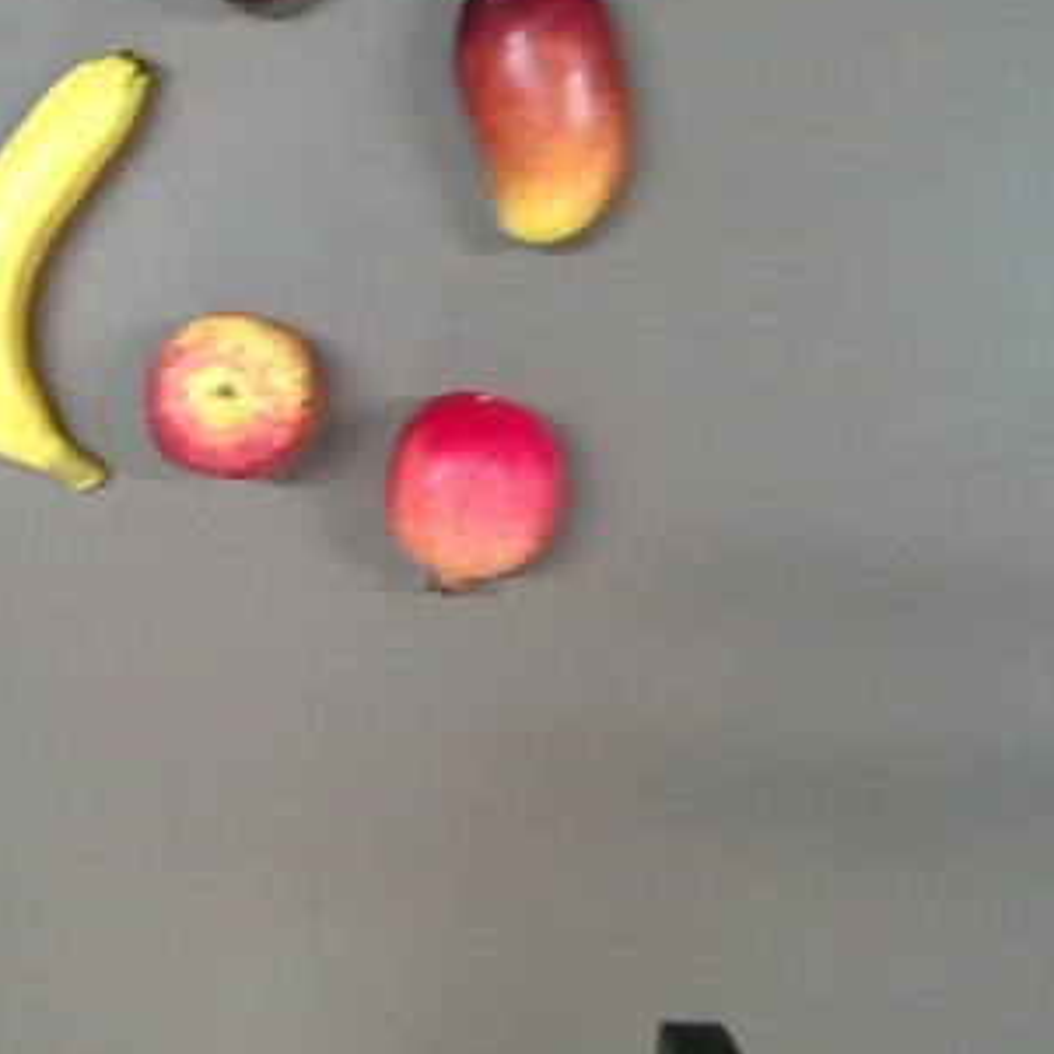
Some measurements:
The long curved yellow banana — depth in inches? Round it.
Answer: The depth is 23 inches.
Depth to the apple at (232, 390), please. Use inches. Round it.
Answer: It's 22 inches away.
In the actual world, the long curved yellow banana at (75, 127) is how far from the apple at (232, 390) in inches? Round it.
Answer: Approximately 5 inches.
To pick up the apple at (232, 390), how wide is it across in inches? Round it.
Answer: Close to 3 inches.
